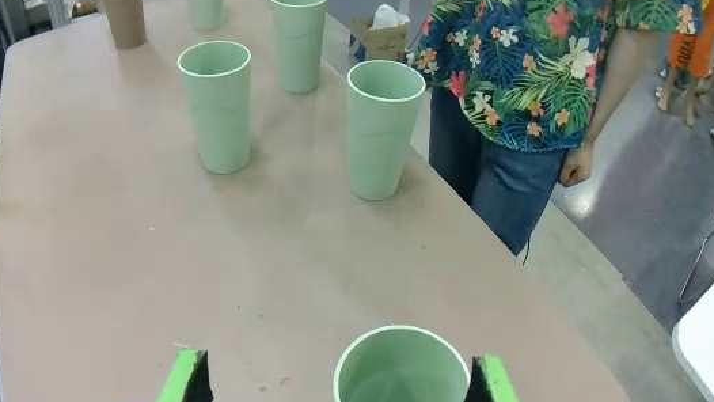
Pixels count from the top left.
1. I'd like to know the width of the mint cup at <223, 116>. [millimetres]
Just about 76 millimetres.
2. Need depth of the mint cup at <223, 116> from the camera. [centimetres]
The mint cup at <223, 116> sits about 58.0 centimetres away.
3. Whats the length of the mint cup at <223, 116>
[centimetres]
That's around 17.6 centimetres.
